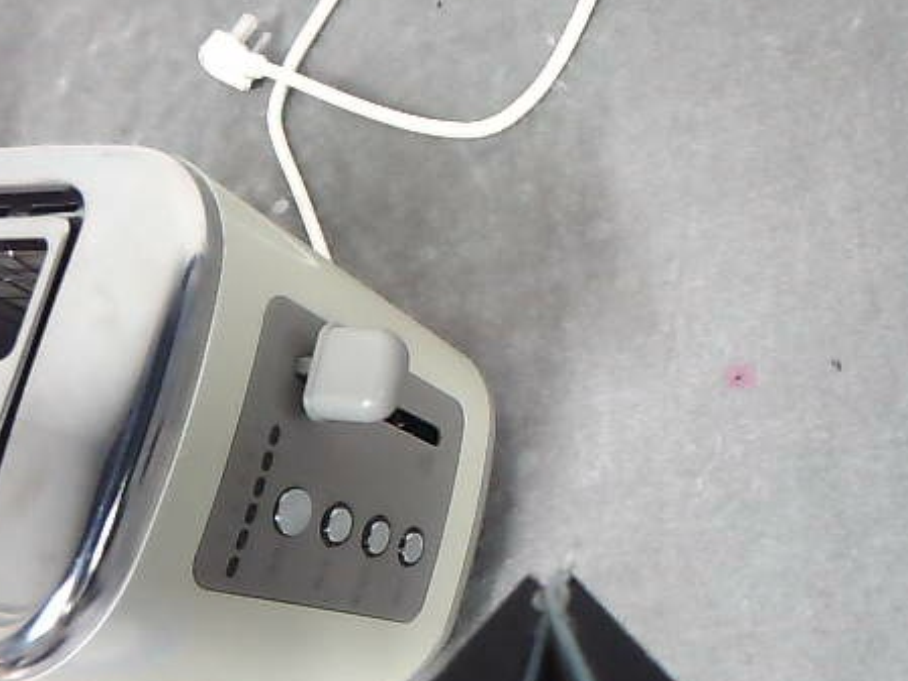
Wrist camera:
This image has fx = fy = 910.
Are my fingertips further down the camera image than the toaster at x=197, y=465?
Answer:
yes
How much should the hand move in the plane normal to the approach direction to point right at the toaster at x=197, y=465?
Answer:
left 9.4 centimetres; down 2.4 centimetres
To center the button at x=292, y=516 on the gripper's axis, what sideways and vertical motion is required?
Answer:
left 7.9 centimetres; down 5.0 centimetres
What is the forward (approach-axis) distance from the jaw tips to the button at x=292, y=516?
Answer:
around 12.0 centimetres
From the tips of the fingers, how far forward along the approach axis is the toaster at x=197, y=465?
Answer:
around 9.9 centimetres
